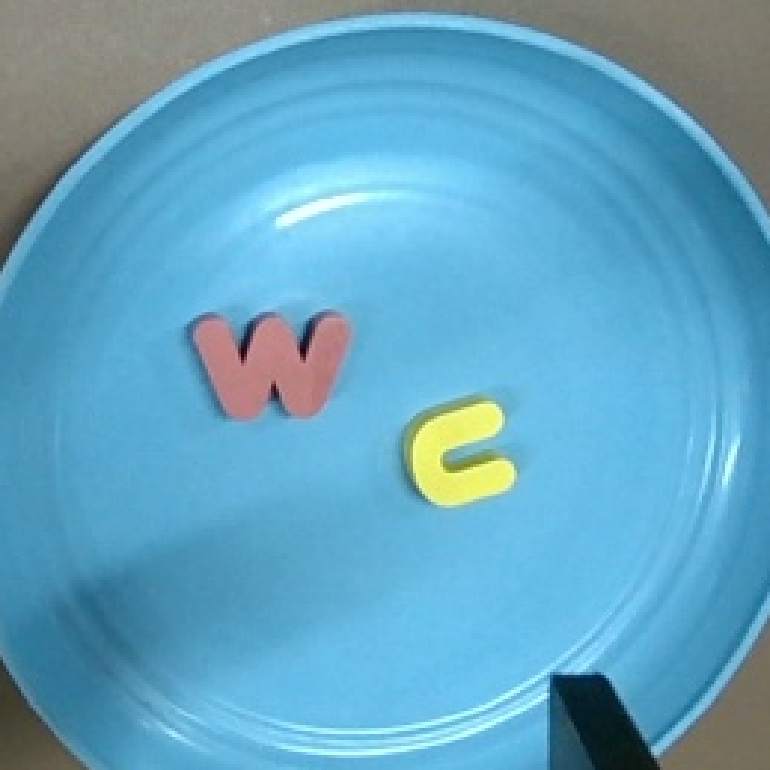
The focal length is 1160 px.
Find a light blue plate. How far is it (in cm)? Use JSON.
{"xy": [298, 655], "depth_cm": 27.7}
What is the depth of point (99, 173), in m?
0.238
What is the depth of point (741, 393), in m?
0.276
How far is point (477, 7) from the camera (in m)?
0.268
